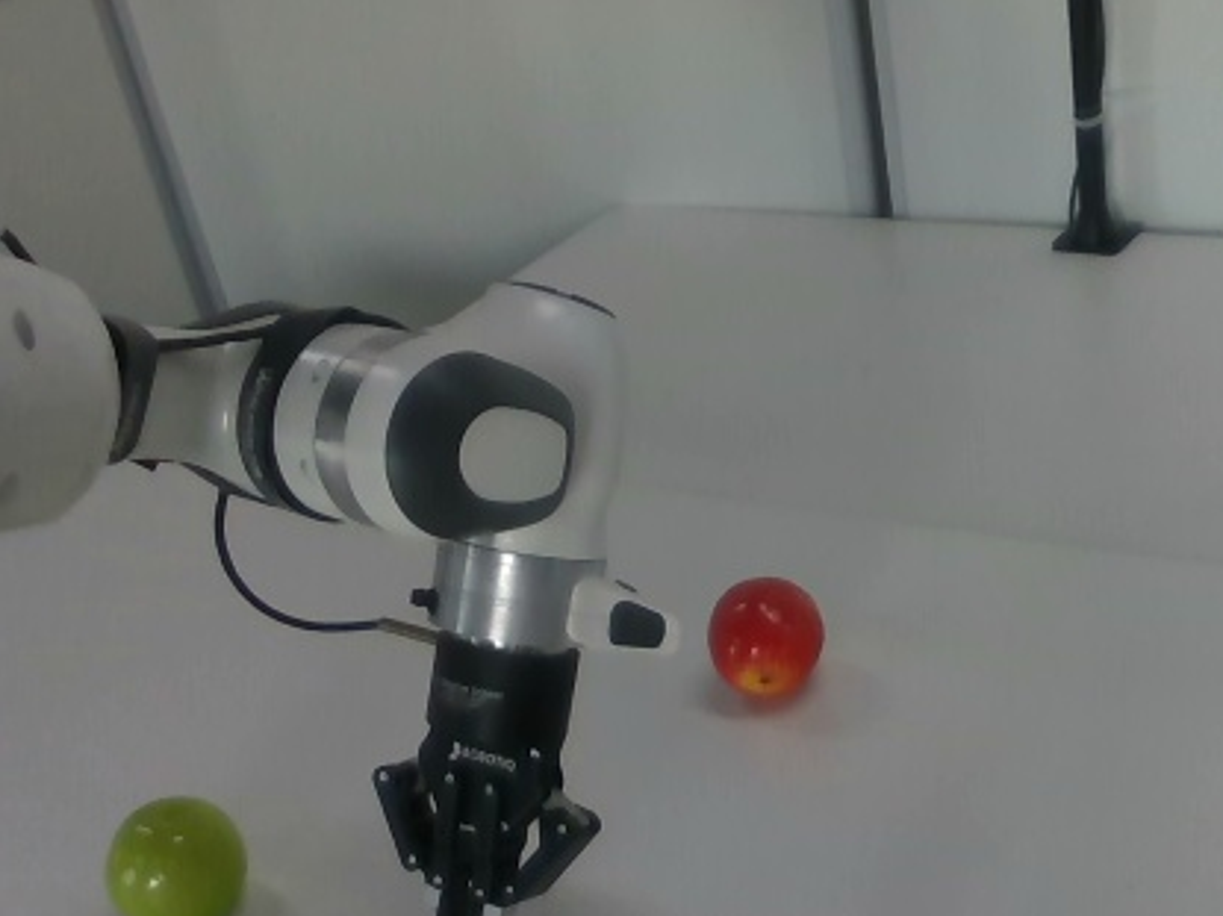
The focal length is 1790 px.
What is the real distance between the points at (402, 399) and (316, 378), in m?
0.054
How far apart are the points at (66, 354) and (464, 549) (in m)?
0.289
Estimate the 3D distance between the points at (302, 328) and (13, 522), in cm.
24.0
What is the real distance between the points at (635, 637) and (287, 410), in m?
0.213
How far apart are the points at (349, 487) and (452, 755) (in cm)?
18.5
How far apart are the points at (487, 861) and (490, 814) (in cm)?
2.6
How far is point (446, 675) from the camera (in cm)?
92.5
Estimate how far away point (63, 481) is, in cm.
65.0
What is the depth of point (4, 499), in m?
0.635
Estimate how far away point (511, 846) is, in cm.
95.8
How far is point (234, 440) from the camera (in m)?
0.859
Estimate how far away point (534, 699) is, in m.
0.925
